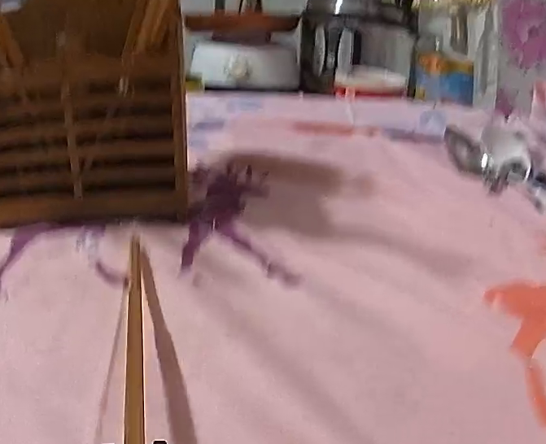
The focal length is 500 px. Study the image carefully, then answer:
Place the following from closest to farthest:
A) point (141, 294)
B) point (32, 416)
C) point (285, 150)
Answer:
point (32, 416)
point (141, 294)
point (285, 150)

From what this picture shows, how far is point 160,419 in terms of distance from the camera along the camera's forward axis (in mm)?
163

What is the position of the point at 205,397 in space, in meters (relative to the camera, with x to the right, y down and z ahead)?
(-0.024, 0.065, 0.176)

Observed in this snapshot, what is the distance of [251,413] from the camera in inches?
6.66

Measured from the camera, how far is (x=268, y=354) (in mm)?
202

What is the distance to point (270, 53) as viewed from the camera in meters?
0.961

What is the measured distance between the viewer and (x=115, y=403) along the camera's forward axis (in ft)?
0.557

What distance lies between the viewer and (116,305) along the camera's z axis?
23.2 centimetres

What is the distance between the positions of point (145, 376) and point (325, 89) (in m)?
0.874

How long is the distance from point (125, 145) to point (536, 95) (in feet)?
2.045

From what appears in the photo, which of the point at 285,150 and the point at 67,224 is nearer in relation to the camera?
the point at 67,224

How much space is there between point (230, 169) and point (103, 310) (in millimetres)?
233

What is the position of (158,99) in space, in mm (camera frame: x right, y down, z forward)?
(-69, -79, 308)

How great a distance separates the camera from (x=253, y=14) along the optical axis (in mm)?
926

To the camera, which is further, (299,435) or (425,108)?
(425,108)

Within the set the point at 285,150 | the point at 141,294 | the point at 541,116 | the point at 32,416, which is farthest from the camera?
the point at 541,116

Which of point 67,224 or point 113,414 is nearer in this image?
point 113,414

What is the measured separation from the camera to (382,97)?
0.758 metres

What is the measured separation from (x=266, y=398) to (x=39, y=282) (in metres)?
0.150

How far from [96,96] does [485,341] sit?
26.3 centimetres

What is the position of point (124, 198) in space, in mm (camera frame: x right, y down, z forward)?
(-98, -17, 326)

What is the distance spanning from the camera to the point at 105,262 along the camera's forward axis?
0.900 feet

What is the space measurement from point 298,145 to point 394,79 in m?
0.382
